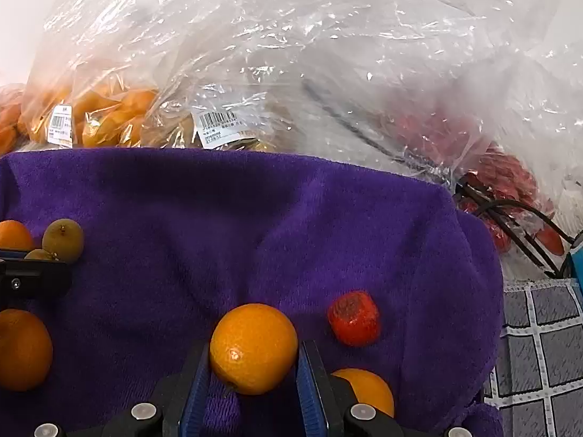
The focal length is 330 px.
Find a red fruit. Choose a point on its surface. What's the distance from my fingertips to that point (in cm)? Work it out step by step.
Where the fingertips would meet: at (255, 356), depth ~ 12.9 cm
Red fruit: at (354, 318), depth ~ 12.9 cm
Ahead = object depth - fingertip depth = 12.9 - 12.9 = 0.0 cm
Right of the fingertips ~ 4.1 cm
Down from the fingertips ~ -1.5 cm
Distance = sqrt(ahead**2 + right**2 + down**2) = sqrt(0.0**2 + 4.1**2 + (-1.5)**2) = 4.4 cm
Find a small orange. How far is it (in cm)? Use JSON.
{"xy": [15, 347], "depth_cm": 11.6}
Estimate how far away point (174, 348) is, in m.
0.143
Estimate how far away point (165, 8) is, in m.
0.190
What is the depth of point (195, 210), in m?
0.186
